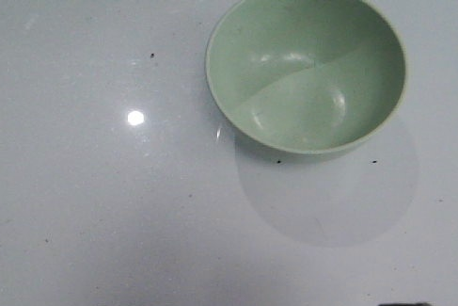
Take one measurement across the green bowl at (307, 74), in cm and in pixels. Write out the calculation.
Real size: about 13.2 cm
Opposite edges: (207, 76), (404, 76)
Apparent size = 404 - 207 = 197 px
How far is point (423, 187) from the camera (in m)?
0.34
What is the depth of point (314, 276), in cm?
32.0
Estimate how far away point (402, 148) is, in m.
0.35
